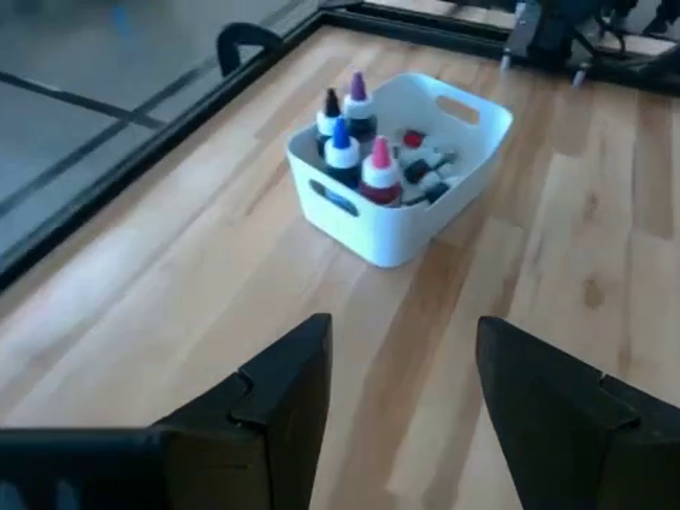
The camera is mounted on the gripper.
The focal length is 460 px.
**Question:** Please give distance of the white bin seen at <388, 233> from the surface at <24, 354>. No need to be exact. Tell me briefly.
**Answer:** roughly 31 centimeters

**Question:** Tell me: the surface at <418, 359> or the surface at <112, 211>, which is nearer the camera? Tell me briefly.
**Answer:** The surface at <418, 359> sits closer.

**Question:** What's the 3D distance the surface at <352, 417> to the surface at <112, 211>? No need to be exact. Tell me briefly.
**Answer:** Straight line: 33 centimeters.

